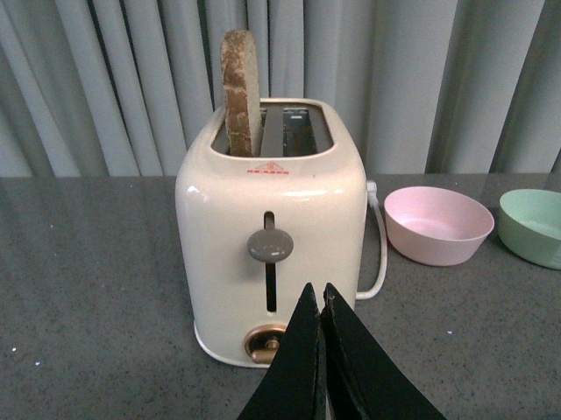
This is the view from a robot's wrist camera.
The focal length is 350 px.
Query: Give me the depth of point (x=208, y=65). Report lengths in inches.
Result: 19.5
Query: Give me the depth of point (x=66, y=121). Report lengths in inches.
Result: 21.8
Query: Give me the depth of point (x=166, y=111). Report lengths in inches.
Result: 20.6
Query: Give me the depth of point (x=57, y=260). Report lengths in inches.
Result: 15.6
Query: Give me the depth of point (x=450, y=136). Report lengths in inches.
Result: 23.1
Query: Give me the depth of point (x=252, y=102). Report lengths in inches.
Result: 10.6
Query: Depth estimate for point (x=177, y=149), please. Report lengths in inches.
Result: 22.1
